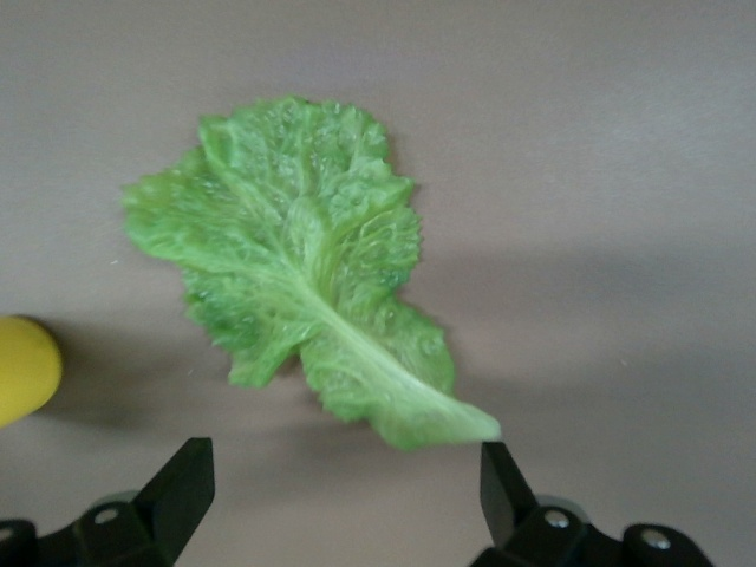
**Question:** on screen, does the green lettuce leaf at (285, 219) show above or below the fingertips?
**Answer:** above

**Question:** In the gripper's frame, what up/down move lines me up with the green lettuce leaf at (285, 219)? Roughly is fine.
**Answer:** 8 cm up

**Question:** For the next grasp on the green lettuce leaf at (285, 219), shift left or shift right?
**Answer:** left

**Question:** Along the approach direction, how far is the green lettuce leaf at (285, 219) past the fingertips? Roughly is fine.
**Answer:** 4 cm

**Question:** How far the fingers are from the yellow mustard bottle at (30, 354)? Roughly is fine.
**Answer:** 15 cm

